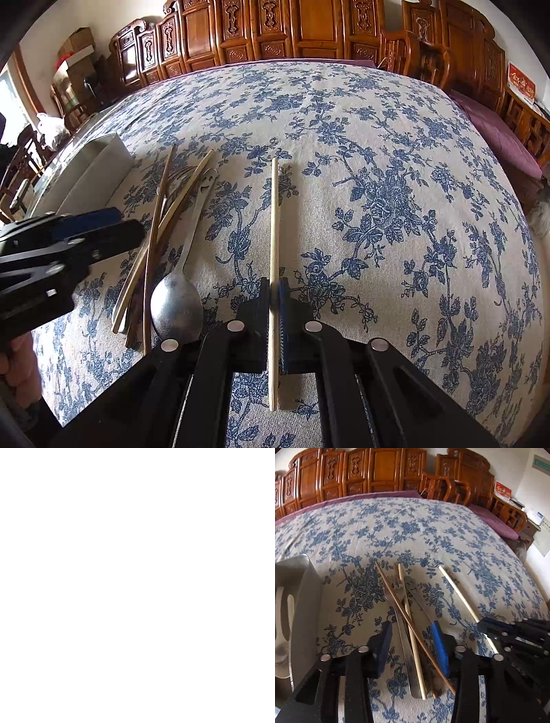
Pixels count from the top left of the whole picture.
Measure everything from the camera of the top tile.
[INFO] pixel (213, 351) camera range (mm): 63
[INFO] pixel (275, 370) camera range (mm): 98
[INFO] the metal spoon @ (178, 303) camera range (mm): 118
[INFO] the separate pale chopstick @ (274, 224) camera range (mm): 151
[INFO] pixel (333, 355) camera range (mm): 63
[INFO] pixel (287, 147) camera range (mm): 203
